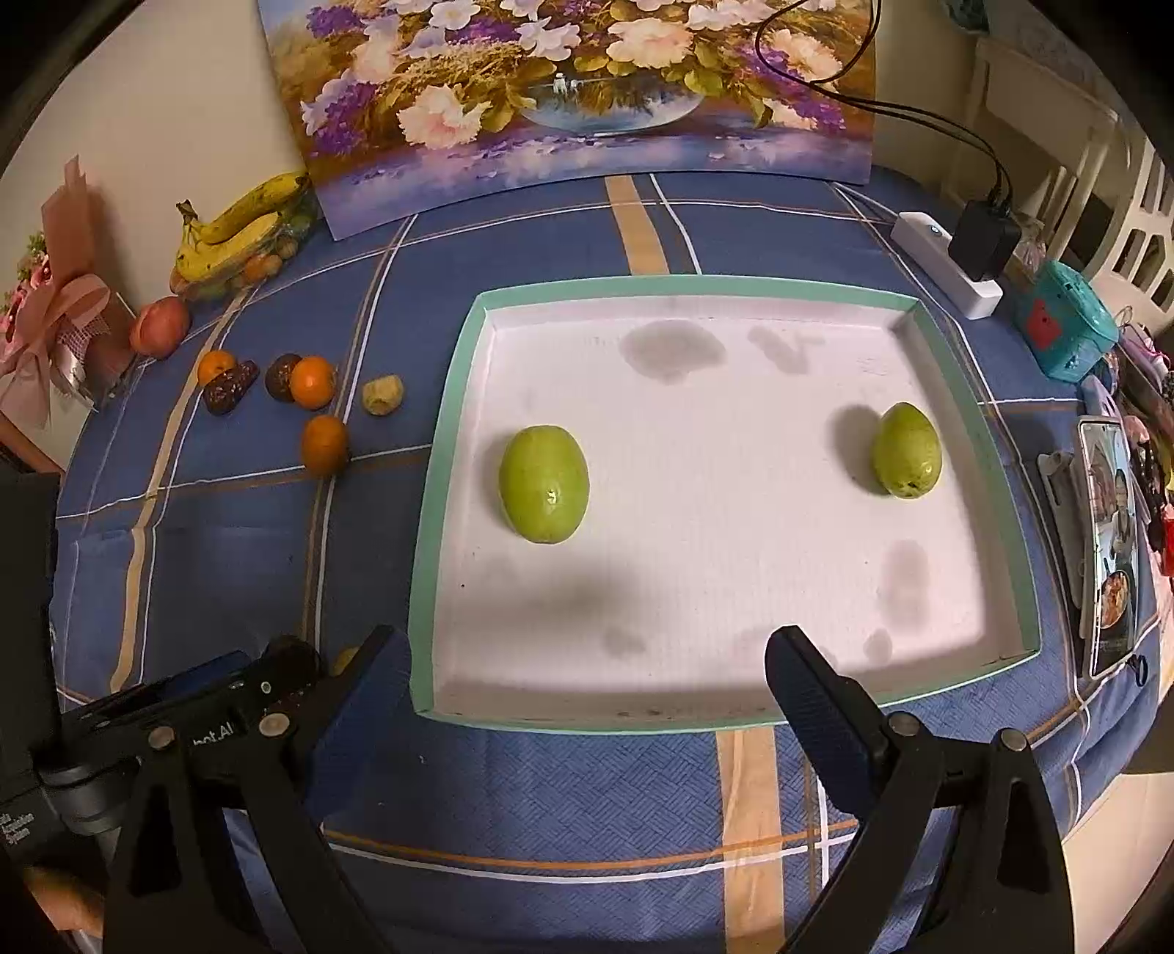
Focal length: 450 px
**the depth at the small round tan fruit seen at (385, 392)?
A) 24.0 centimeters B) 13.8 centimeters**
A

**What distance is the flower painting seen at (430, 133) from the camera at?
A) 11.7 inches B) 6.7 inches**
A

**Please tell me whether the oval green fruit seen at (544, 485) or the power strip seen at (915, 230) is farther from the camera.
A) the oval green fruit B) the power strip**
B

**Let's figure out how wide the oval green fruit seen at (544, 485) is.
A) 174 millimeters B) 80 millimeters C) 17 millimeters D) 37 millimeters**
D

